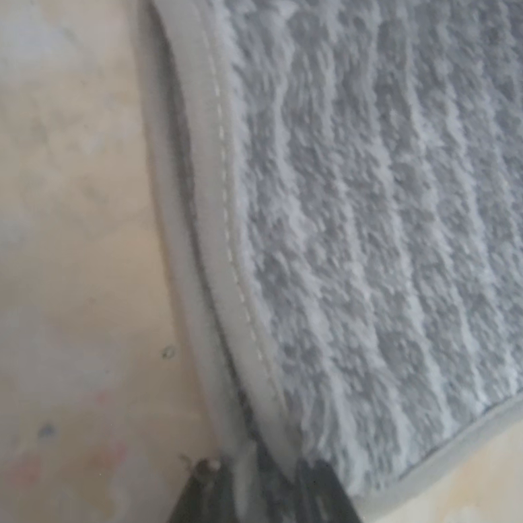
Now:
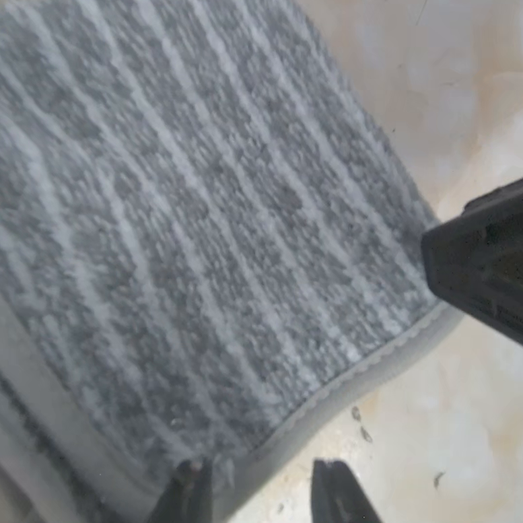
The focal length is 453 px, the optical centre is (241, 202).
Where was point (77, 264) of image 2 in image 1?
[353, 200]
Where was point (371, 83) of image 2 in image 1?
out of view
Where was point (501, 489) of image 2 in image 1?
out of view
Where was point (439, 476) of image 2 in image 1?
out of view
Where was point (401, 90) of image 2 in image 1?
out of view
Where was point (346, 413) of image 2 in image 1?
out of view
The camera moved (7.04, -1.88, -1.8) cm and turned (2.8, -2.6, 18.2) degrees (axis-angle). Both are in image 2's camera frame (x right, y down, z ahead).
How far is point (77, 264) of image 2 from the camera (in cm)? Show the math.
Match in image 1: (353, 200)
Lens distortion: small
With the camera's turn undone = (353, 200) rotated by (-2.8, 2.6, -18.2) degrees = (372, 183)
Parallax in x = 372 − 77 = 295 px
Pixels from centre = 372 − 241 = 131 px
Depth = (focal length × move right − pixels from centre × move ahead) / parallax = (453 × 7.04 − 131 × (-1.8)) / 295 = (3189.12 − (-235.8)) / 295 = 3424.92 / 295 = 11.6 cm
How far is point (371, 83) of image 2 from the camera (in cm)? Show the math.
Match in image 1: out of view, so can't triangulate
Depth by eye ≈ 16.0 cm
